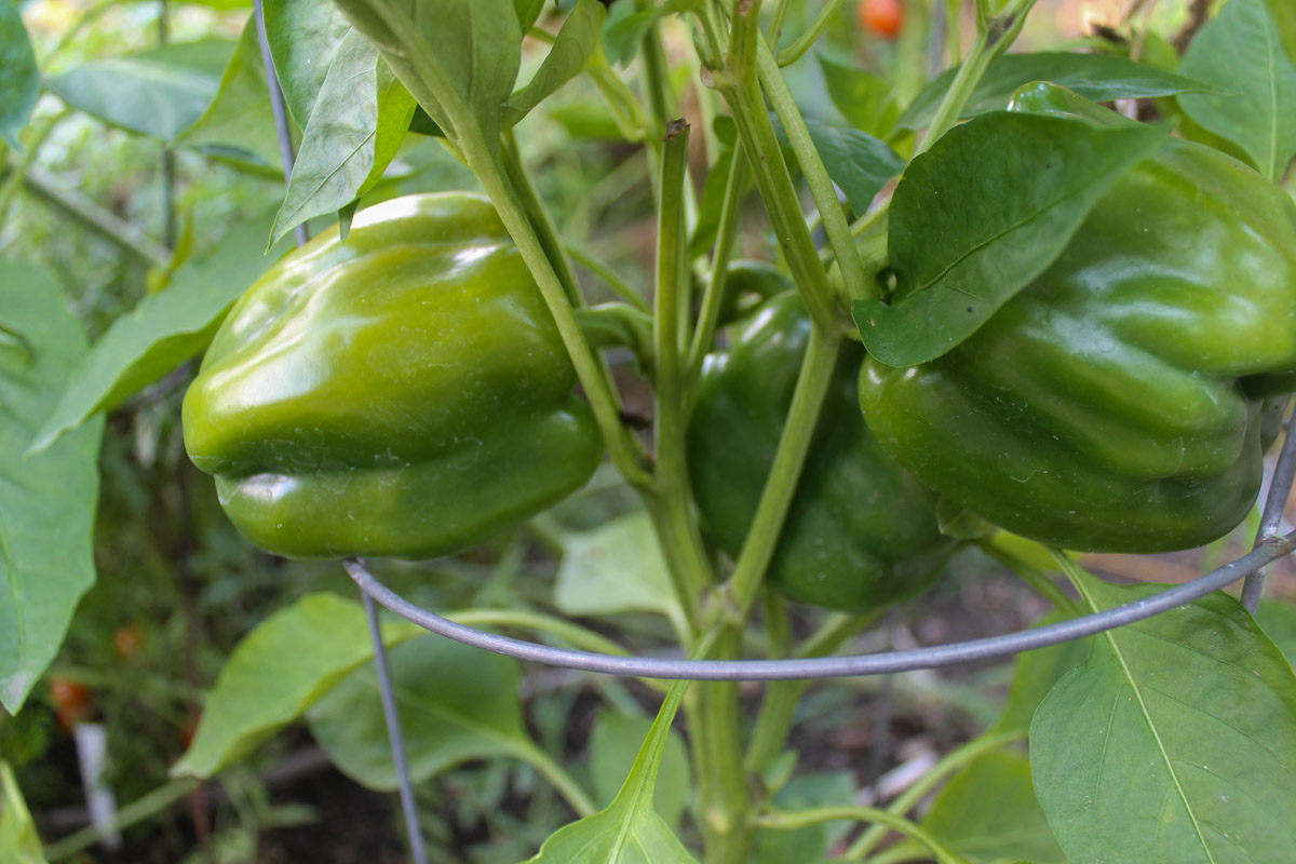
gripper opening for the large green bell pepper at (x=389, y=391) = 8.3 cm
